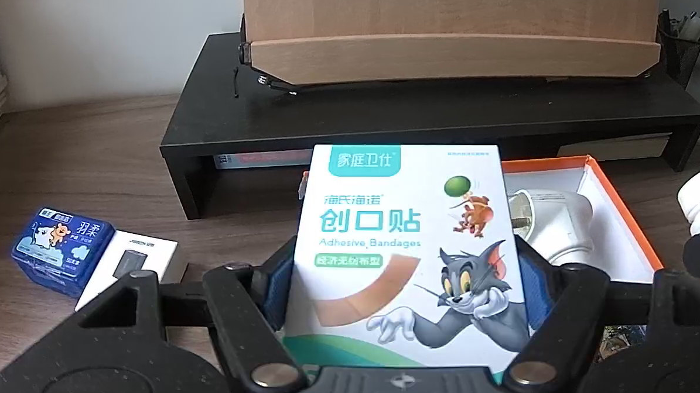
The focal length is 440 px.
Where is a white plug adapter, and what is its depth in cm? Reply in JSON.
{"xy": [555, 223], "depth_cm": 27.7}
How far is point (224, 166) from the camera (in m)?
0.365
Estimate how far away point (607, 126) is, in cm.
33.8
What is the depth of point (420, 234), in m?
0.129
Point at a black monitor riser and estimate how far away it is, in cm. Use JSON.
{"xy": [438, 109], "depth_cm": 33.0}
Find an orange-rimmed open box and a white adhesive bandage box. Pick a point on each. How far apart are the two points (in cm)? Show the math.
Orange-rimmed open box: pixel (622, 208), depth: about 28.9 cm
White adhesive bandage box: pixel (403, 249), depth: about 12.5 cm
Difference in the image plane: about 16.0 cm
Depth difference = 28.9 - 12.5 = 16.4 cm
Total distance = sqrt(difference in the image plane^2 + depth difference^2) = sqrt(16.0^2 + 16.4^2) = 22.9 cm
